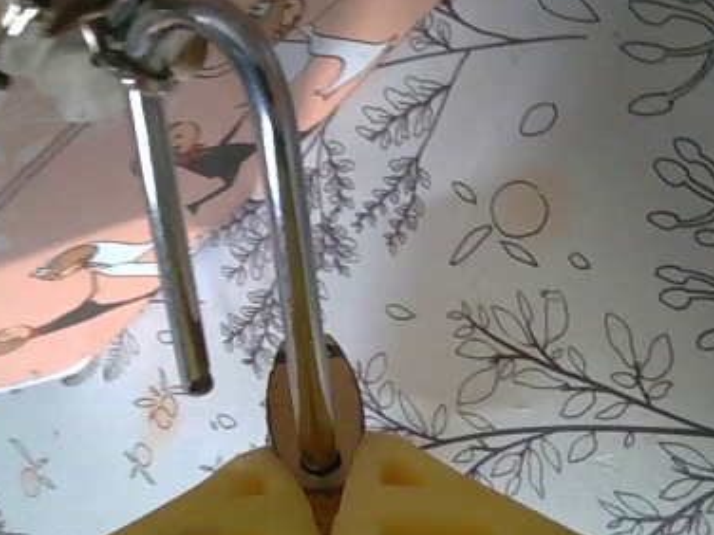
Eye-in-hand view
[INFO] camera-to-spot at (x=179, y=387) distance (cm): 16
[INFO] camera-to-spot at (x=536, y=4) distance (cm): 11
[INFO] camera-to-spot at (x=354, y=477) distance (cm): 8
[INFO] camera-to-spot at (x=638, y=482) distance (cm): 11
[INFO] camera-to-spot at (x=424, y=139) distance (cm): 12
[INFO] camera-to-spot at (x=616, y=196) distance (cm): 11
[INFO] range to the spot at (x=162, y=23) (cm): 7
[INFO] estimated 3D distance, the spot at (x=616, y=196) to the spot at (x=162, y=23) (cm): 7
